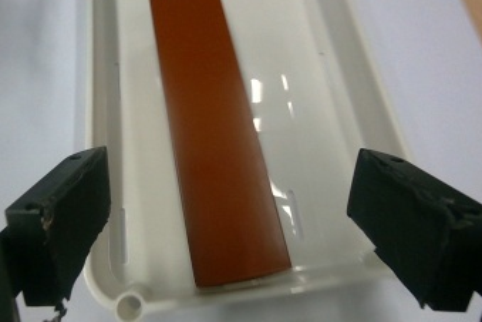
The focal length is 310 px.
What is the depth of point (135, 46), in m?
0.25
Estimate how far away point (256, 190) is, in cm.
16.2
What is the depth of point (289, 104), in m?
0.25
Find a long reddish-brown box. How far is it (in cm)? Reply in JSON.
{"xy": [238, 247], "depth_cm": 15.2}
